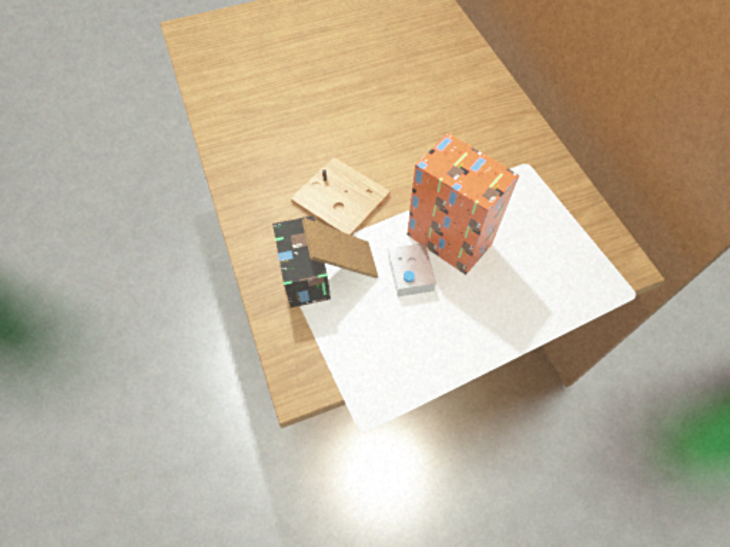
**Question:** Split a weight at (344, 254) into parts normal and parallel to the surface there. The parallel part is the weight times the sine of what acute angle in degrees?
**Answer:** 45°

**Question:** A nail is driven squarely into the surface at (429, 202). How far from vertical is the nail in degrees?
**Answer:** 90°

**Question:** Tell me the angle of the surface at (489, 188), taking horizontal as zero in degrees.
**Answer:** 0°

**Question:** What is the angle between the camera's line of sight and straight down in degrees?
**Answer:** 29°

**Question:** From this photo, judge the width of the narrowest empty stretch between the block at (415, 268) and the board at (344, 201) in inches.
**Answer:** 3 in

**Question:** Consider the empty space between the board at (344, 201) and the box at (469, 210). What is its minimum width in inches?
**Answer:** 3 in

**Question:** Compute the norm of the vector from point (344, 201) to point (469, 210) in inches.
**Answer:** 12 in

